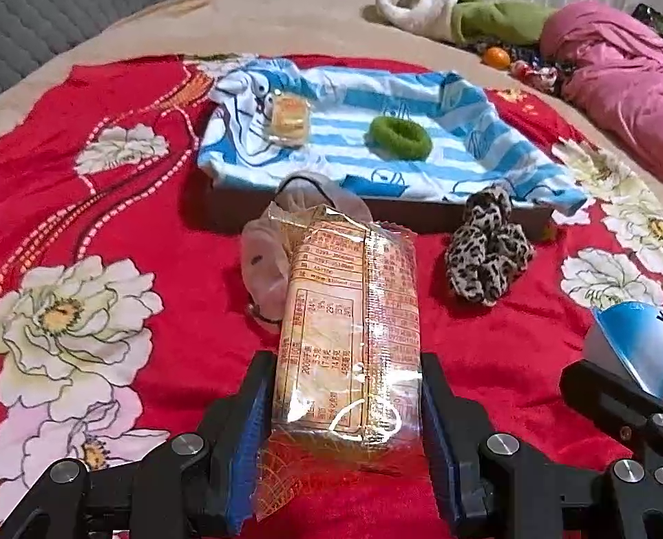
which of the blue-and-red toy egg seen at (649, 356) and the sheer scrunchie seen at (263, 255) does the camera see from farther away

The sheer scrunchie

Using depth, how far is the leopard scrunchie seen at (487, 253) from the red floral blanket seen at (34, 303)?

30.6cm

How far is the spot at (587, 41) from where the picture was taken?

70.6cm

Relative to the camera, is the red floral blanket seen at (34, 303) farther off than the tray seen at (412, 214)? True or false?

False

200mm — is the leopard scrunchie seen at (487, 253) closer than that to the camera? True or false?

False

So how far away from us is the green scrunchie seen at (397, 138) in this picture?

41.4cm

